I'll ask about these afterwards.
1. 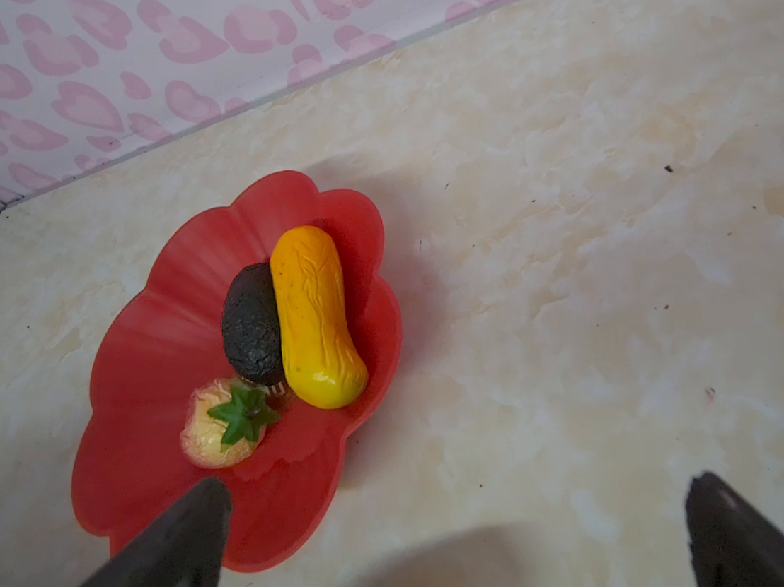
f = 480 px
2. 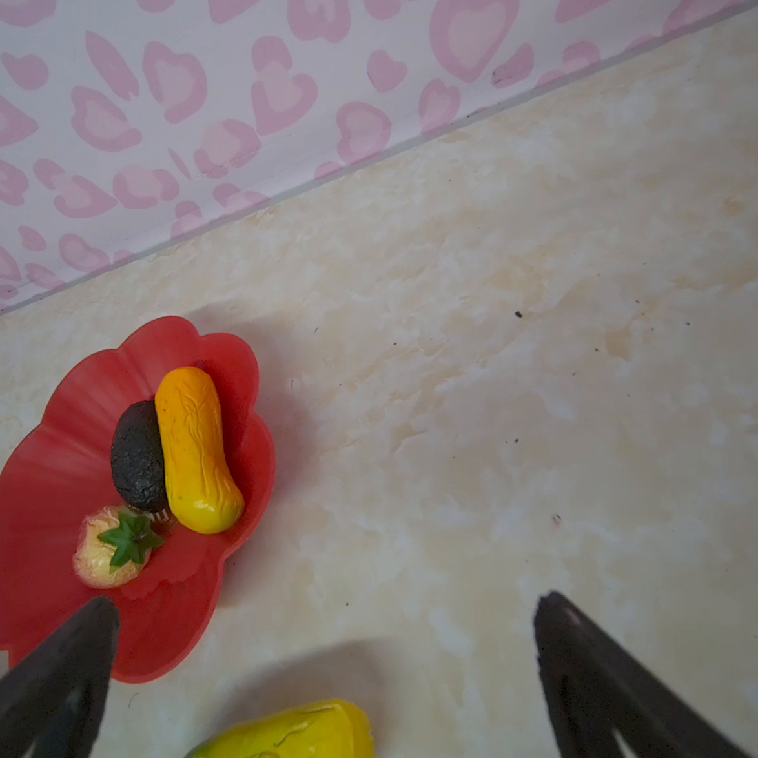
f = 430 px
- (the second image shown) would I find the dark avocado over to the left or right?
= left
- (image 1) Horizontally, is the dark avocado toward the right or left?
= left
